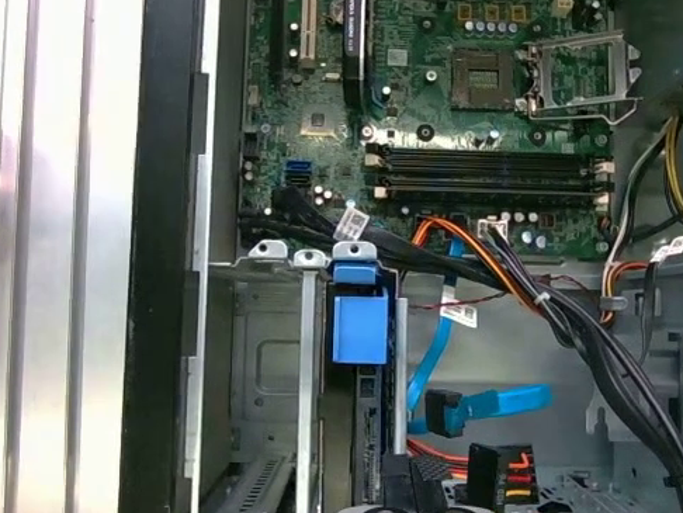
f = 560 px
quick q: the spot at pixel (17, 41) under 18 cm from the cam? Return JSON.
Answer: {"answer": false}
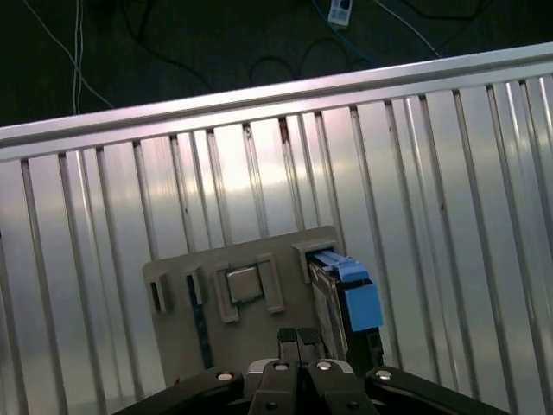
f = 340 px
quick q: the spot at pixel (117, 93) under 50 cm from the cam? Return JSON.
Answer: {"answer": false}
